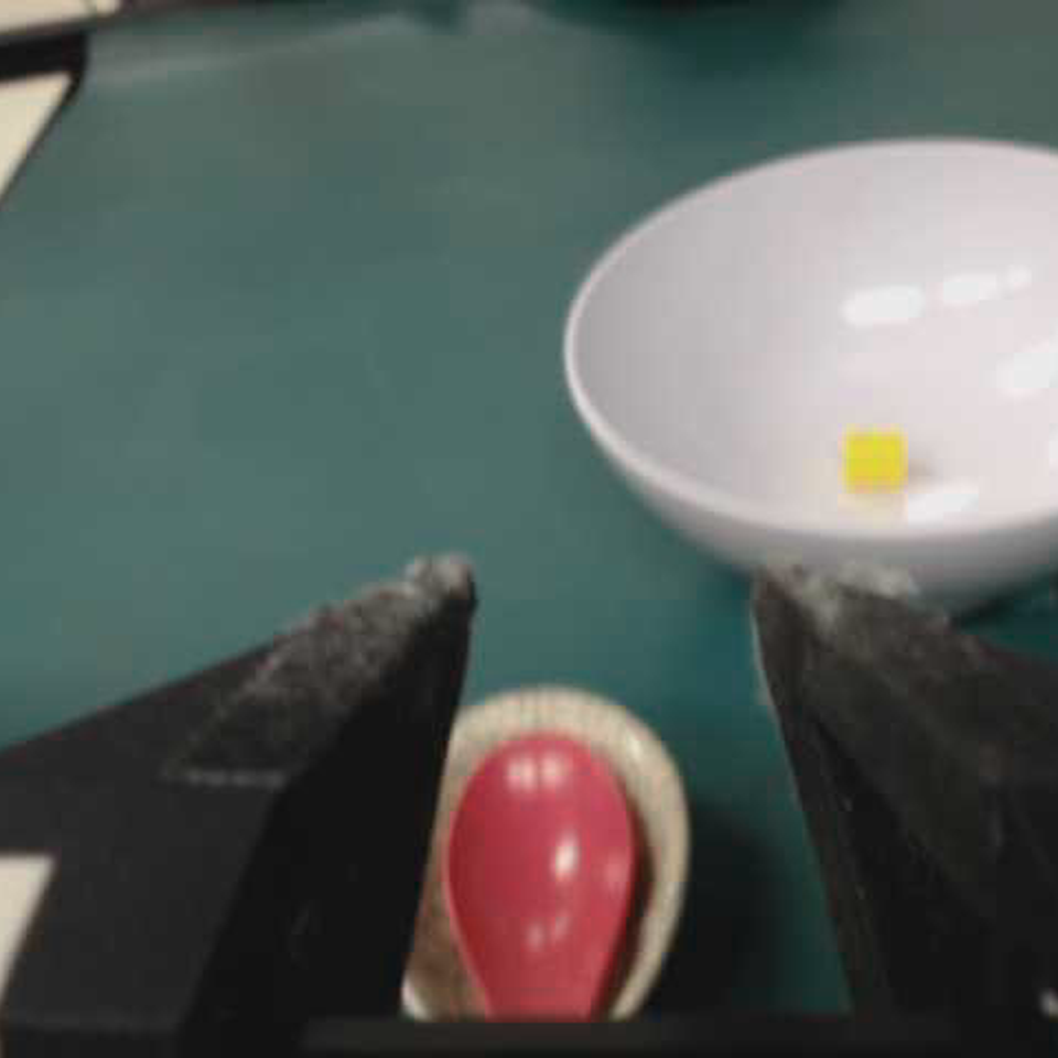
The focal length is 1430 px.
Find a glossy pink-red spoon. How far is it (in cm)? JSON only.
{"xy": [538, 865], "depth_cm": 29.3}
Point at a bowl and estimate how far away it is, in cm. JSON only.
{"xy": [1028, 309], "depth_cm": 38.3}
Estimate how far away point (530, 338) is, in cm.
47.8
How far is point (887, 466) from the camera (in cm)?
35.7
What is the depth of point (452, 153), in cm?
57.3
